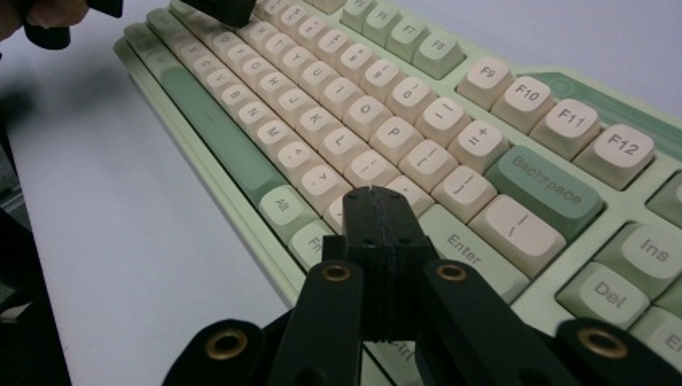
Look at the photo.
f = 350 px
pixel [653, 90] distance from lens: 17.2 centimeters
Euclidean distance pixel [73, 280] to pixel [653, 90]: 30.7 centimeters
pixel [325, 219] vs pixel [73, 280] farther: Pixel [73, 280]
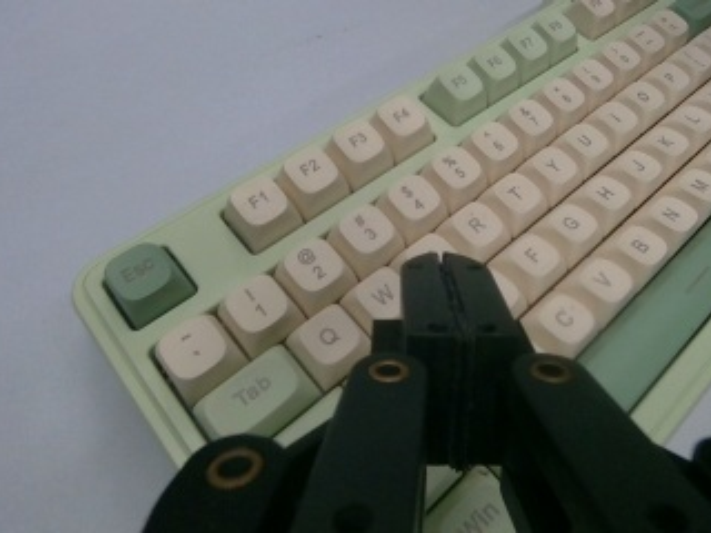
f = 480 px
pixel [85, 234] distance from lens: 18.9 centimeters
Euclidean distance pixel [85, 234] to pixel [456, 334]: 16.7 centimeters
pixel [456, 334] vs pixel [129, 123] farther: Pixel [129, 123]
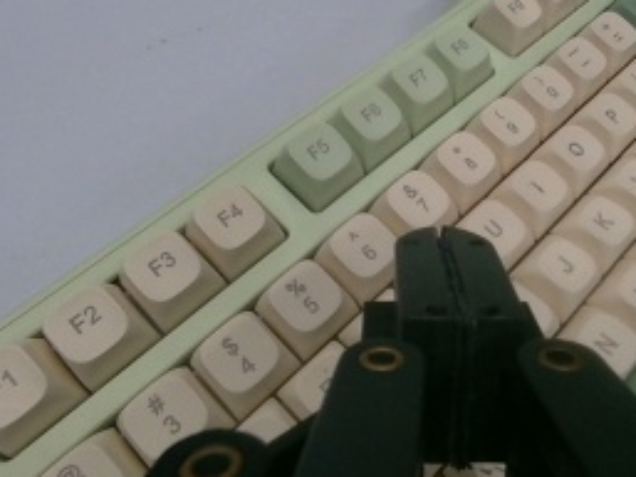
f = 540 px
pixel [384, 53] distance from lens: 21.1 centimeters
Euclidean distance pixel [513, 13] to pixel [374, 181]: 7.6 centimeters
pixel [374, 181] vs pixel [226, 386] farther: Pixel [374, 181]
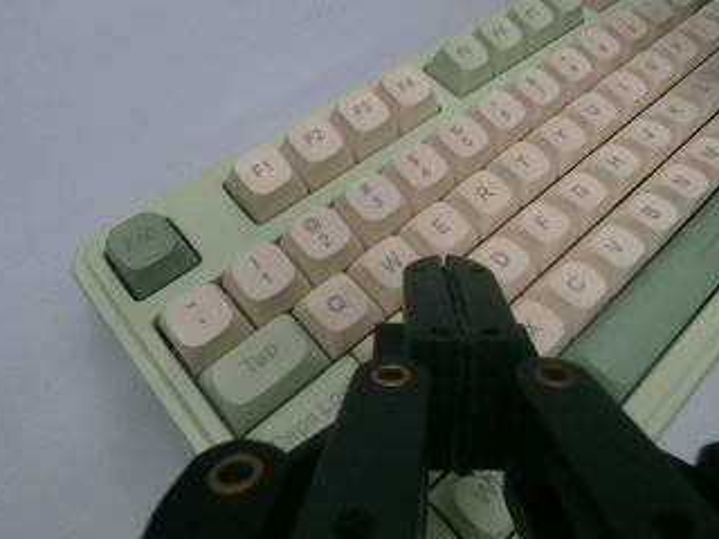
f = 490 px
pixel [52, 227] distance from lens: 18.3 centimeters
Euclidean distance pixel [654, 373] to pixel [711, 423]: 3.5 centimeters
pixel [654, 373] vs pixel [61, 162] farther: Pixel [61, 162]
